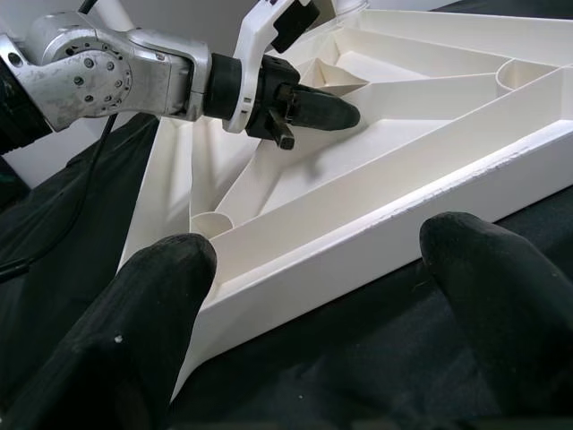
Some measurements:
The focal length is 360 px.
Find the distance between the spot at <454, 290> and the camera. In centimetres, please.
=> Somewhere near 8.5 centimetres.
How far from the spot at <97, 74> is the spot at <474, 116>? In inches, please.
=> That's roughly 8.3 inches.
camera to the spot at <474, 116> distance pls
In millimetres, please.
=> Its depth is about 163 millimetres.
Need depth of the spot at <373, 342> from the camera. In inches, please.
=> Roughly 6.5 inches.
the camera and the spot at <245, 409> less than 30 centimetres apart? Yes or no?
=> Yes.
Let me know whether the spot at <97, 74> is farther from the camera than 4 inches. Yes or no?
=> Yes.
